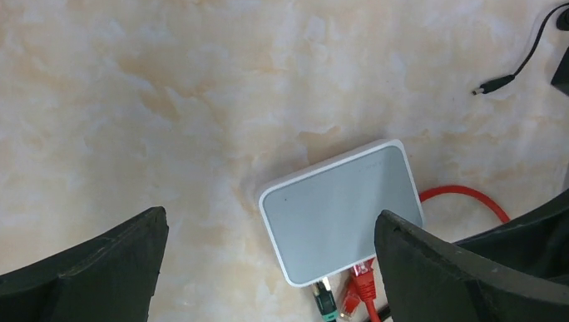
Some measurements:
**Question:** What's the depth to the point at (137, 268)?
(a) 11.4 centimetres (b) 16.5 centimetres (c) 7.9 centimetres (d) 23.7 centimetres
**Answer:** a

**Question:** how far away is the point at (7, 4) from the point at (272, 292)
(a) 7.3 centimetres (b) 4.0 centimetres (c) 24.1 centimetres (d) 13.3 centimetres
**Answer:** c

**Question:** The point at (499, 237) to the point at (137, 268), how far?
(a) 41.7 centimetres (b) 20.2 centimetres (c) 9.8 centimetres
**Answer:** b

**Question:** Guess how far the point at (7, 4) is from the lens.
(a) 45.6 centimetres (b) 19.5 centimetres (c) 29.9 centimetres
**Answer:** b

**Question:** Tell me which of the point at (272, 292) and the point at (499, 237) is more distant from the lens.
(a) the point at (499, 237) (b) the point at (272, 292)
**Answer:** b

**Question:** Can you tell how far the point at (177, 15) is from the camera?
(a) 46.0 centimetres (b) 22.0 centimetres
**Answer:** b

**Question:** Is the gap between the camera and the point at (99, 49) smaller than 10 centimetres?
(a) No (b) Yes
**Answer:** a

